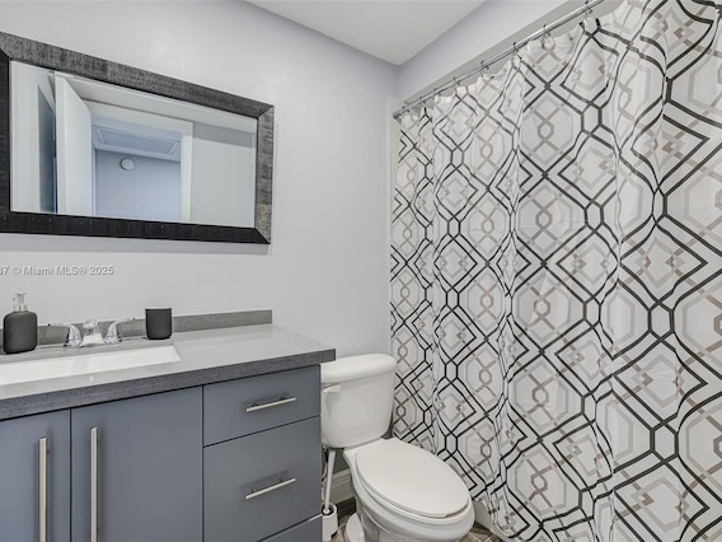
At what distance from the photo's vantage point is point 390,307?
222cm

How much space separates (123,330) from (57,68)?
982 mm

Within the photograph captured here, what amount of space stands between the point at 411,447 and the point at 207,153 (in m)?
1.63

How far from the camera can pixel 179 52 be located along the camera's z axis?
1540 millimetres

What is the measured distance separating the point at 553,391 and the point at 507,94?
3.89 ft

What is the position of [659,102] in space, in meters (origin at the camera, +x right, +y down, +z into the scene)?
(0.83, -0.47, 1.02)

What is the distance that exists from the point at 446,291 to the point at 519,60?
102 cm

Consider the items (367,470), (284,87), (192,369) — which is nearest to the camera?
(192,369)

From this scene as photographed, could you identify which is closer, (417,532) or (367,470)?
(417,532)

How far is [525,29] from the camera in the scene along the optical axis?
152 cm

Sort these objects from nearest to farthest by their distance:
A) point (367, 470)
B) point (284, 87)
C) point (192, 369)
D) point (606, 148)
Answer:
1. point (192, 369)
2. point (606, 148)
3. point (367, 470)
4. point (284, 87)

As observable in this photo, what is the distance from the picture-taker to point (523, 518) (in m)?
1.45

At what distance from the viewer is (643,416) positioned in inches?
41.7

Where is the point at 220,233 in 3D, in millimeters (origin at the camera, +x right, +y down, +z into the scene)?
(-633, -169, 1616)

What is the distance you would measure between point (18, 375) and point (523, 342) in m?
1.73

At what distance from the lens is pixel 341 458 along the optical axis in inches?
80.2

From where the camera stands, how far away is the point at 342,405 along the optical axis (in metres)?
1.64

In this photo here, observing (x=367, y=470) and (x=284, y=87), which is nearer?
(x=367, y=470)

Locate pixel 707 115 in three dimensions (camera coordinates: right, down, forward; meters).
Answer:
(0.91, -0.41, 0.97)

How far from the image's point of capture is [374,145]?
2142 millimetres

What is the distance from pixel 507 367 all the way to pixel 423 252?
737 mm

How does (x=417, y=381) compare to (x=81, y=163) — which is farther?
(x=417, y=381)

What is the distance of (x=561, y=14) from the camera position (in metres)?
1.42
